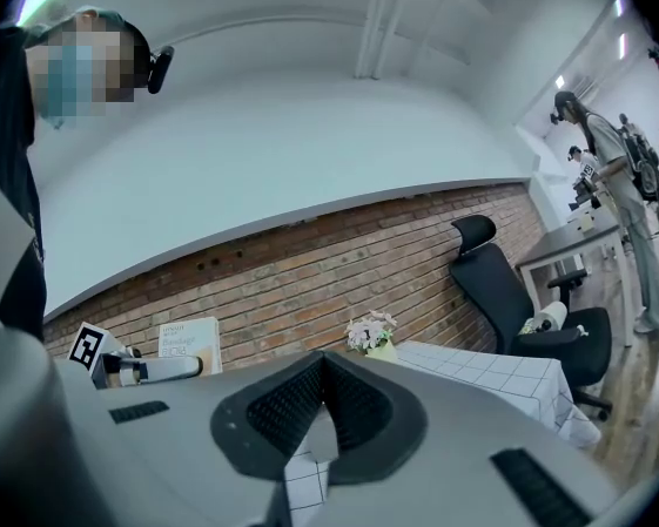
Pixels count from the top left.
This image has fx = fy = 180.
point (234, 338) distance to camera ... 655 millimetres
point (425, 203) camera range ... 1007 millimetres
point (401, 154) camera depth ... 908 millimetres
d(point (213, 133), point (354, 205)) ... 840 millimetres
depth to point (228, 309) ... 686 millimetres
